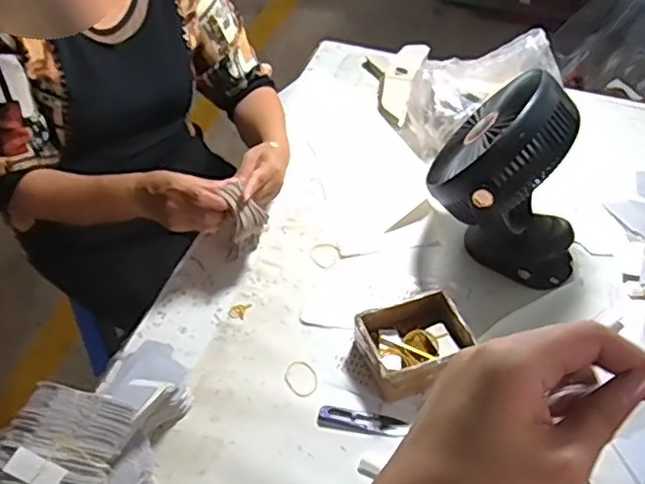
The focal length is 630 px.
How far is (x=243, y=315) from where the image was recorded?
0.847m

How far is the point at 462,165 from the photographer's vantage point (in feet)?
2.552

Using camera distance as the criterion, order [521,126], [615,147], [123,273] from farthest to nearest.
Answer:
1. [615,147]
2. [123,273]
3. [521,126]

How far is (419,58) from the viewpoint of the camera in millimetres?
1142

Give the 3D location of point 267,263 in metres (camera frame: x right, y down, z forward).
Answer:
(-0.074, 0.034, 0.906)

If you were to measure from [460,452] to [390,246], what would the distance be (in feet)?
2.350

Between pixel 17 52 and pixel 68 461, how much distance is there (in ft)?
1.835

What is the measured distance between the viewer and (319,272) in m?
0.890

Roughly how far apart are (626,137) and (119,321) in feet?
2.975

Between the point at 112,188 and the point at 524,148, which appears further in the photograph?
the point at 112,188

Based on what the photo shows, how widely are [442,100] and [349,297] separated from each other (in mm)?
312

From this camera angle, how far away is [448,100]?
2.998 feet

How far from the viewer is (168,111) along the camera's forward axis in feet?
3.473

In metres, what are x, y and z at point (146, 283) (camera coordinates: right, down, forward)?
(-0.253, 0.066, 0.949)

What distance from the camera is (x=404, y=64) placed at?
114.6 cm

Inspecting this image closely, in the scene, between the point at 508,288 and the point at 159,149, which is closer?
the point at 508,288

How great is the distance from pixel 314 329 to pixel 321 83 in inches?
22.26

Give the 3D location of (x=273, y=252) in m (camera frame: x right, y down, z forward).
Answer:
(-0.066, 0.019, 0.921)

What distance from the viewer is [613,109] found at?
1090 millimetres

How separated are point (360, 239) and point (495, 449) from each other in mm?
826

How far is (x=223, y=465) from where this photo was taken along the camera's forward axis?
0.703m

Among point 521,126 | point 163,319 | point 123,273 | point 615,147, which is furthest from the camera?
point 615,147

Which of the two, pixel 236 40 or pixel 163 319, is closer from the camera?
pixel 163 319
